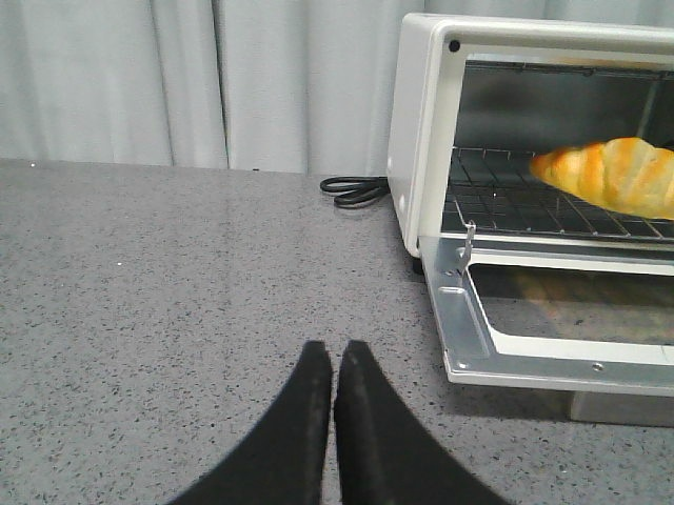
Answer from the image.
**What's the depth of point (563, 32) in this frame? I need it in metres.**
0.348

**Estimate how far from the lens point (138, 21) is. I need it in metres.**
0.621

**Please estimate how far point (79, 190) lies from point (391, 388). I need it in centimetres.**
59.1

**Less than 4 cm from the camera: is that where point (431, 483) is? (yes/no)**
No

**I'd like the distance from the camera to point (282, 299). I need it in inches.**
16.0

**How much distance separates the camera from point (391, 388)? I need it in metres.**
0.091

